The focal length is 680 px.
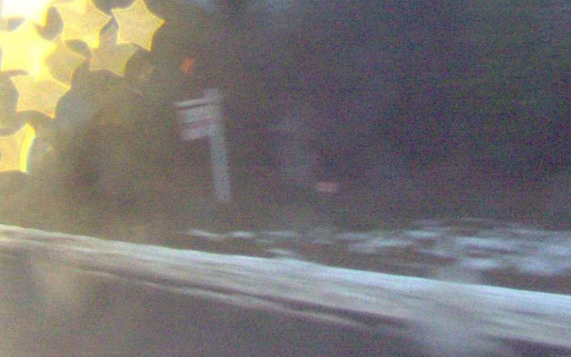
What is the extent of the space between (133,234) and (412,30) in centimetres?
648

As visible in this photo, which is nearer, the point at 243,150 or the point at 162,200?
the point at 243,150

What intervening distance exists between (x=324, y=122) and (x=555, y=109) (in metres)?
3.94

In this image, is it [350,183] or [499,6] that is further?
[350,183]

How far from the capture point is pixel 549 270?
704cm

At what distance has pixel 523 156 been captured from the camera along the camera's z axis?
8605 mm

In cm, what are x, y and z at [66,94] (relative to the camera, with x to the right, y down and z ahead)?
(-441, -166, 1406)

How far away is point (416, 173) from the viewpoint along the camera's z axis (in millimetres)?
9909

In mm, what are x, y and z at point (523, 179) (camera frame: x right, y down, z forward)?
(3076, 20, 8546)

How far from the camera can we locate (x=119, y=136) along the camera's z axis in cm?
1357

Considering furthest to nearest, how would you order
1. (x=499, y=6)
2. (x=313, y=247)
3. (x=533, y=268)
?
(x=313, y=247), (x=499, y=6), (x=533, y=268)

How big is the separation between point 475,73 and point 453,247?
2442 millimetres

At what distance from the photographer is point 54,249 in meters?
12.4

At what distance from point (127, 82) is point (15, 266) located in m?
3.61

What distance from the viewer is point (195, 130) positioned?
45.8 ft

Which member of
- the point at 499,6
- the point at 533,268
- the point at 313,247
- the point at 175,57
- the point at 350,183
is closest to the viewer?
the point at 533,268

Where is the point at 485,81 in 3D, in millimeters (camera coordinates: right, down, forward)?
(2580, -1205, 8530)

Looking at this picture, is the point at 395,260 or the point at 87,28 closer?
the point at 395,260

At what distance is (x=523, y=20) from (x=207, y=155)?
28.3 ft

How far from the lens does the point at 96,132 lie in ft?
46.4

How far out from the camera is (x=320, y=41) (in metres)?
10.5

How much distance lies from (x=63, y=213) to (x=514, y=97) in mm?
11171

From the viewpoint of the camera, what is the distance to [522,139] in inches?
335
